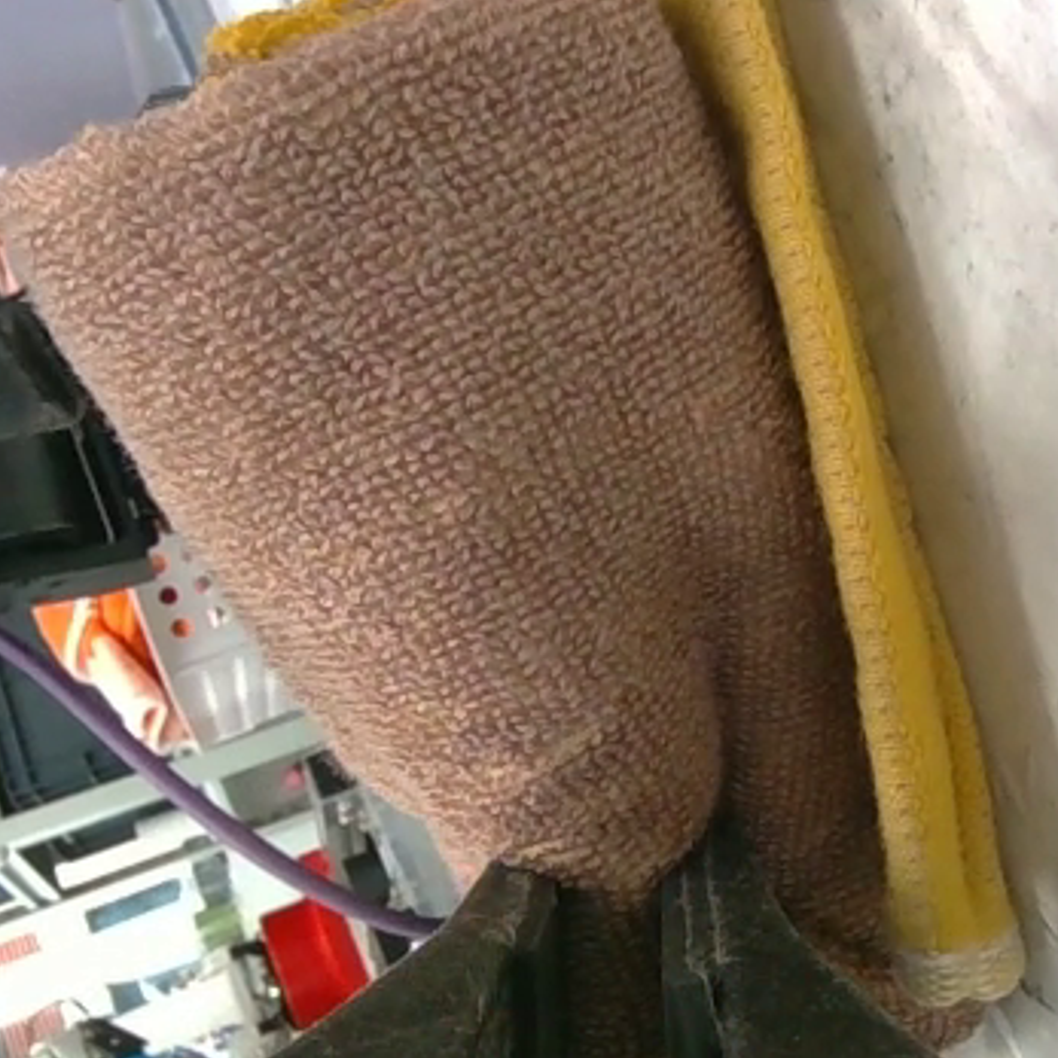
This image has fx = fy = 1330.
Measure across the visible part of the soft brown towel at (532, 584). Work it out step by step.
Actual span ~ 5.2 cm
Endpoints: (313, 710), (801, 432)
Apparent span = sqrt((801 - 313)**2 + (710 - 432)**2) = 562 px
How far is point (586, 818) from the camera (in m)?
0.12
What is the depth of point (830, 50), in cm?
12.1
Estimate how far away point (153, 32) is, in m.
0.51
